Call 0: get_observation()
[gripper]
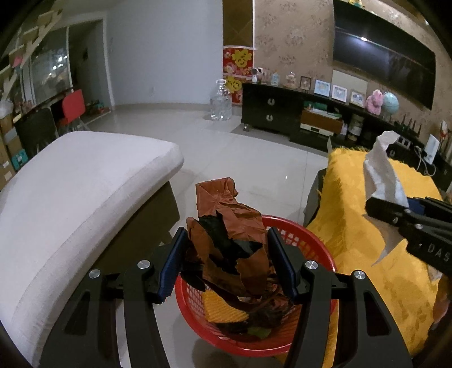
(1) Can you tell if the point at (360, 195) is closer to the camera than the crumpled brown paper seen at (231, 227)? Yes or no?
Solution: no
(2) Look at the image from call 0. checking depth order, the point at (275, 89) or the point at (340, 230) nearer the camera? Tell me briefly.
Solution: That's the point at (340, 230).
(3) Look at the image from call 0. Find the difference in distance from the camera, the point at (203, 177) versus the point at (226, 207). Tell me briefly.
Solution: Just about 0.902 metres.
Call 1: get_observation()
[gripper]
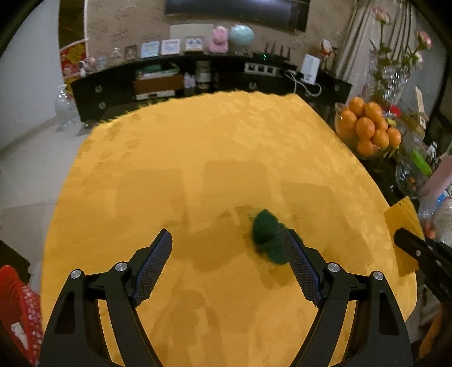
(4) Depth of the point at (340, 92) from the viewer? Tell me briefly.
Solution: 1.179 metres or so.
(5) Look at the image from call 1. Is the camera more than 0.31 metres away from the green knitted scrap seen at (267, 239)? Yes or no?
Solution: no
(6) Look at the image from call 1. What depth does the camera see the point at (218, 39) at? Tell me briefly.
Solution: Depth: 0.842 metres.
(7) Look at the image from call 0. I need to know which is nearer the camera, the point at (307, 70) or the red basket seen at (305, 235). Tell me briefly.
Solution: Looks like the red basket seen at (305, 235).
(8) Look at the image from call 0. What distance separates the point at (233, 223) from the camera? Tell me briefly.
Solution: I'd say 0.093 metres.
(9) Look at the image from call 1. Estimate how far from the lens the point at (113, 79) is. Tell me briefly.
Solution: It's roughly 0.833 metres from the lens.
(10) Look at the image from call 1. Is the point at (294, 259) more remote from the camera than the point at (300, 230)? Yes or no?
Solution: no
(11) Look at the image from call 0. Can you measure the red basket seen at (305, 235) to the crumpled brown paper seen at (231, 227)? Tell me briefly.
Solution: Looks like 0.198 metres.
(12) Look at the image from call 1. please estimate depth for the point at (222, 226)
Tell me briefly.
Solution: 0.199 metres or so.
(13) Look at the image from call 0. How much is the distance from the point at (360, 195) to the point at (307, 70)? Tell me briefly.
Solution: Straight line: 1.556 metres.
